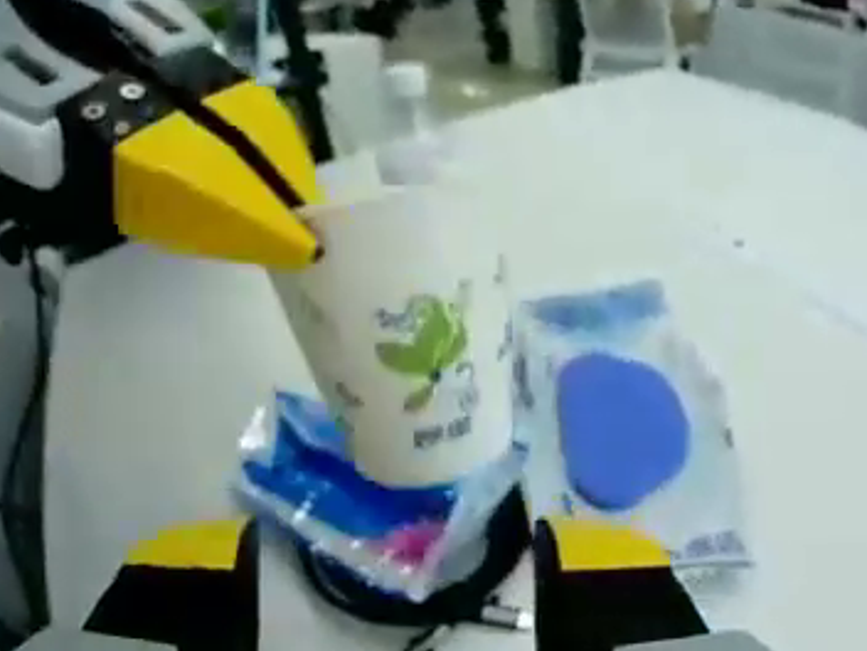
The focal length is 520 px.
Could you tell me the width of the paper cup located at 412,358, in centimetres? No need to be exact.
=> 6 cm, roughly.
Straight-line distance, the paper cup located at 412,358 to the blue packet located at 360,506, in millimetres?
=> About 138 mm apart.
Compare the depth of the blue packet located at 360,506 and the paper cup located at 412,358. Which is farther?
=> I'd go with the blue packet.
